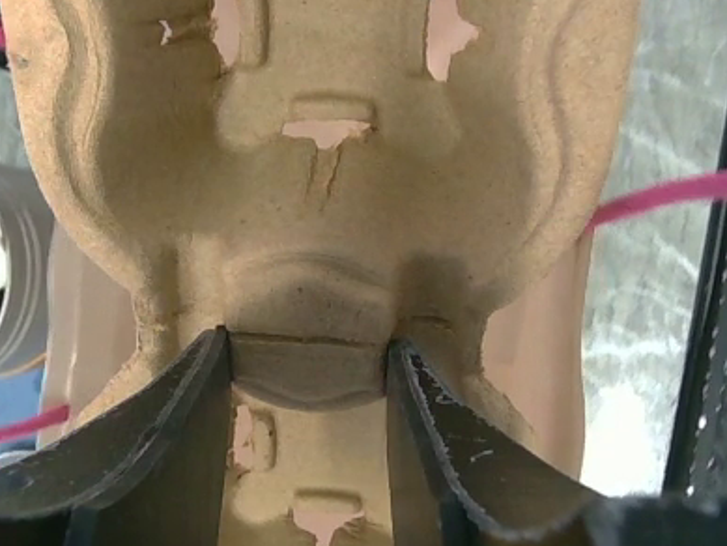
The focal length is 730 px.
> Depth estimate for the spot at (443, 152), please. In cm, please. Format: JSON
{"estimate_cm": 15.7}
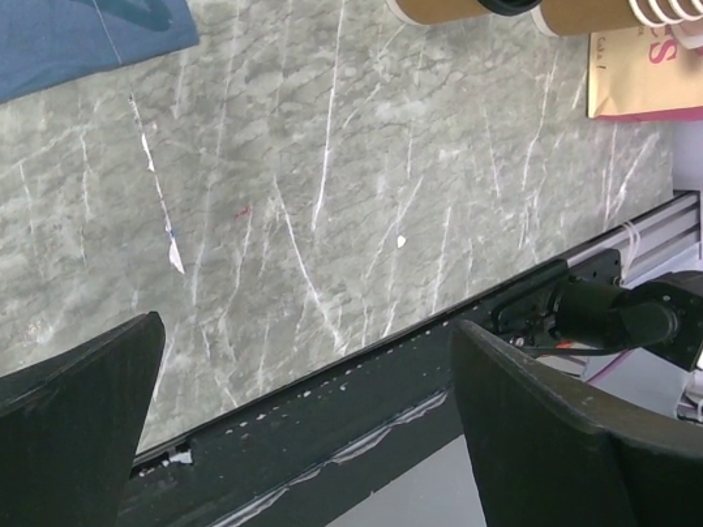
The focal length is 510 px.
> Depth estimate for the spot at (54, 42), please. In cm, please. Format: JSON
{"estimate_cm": 25.9}
